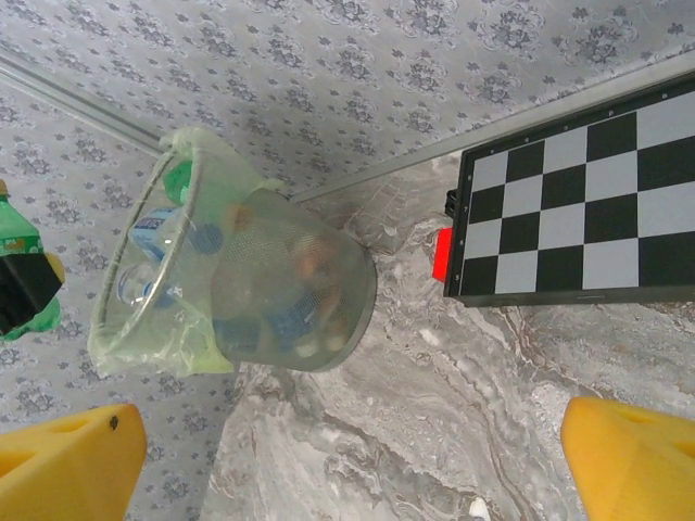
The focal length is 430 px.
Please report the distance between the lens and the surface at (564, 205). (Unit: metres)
0.381 m.
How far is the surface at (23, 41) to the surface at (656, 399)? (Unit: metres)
0.868 m.
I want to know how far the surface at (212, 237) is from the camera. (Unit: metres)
0.417 m.
